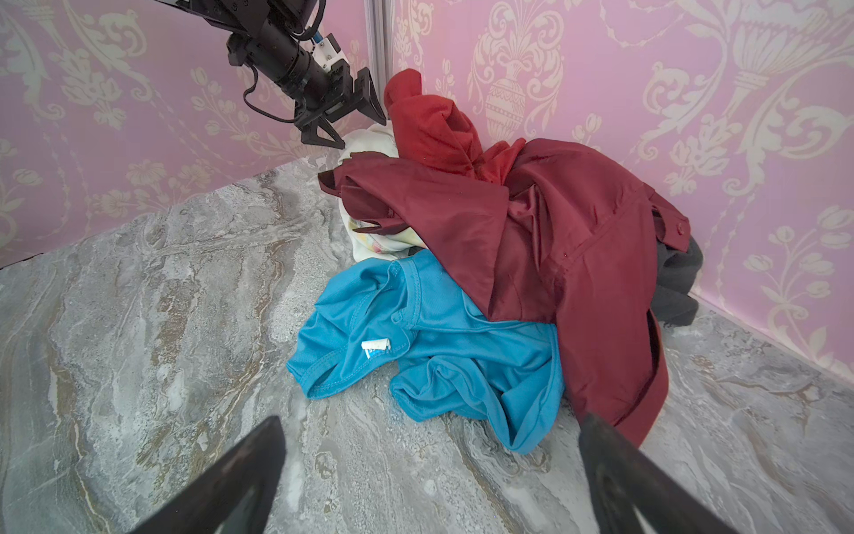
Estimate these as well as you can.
Q: Please report the offset of the small white tag from the fingertips as a signed x, y, z triple in centimeters along the camera axes x right, y down, z forward.
A: -5.2, 2.8, 20.5
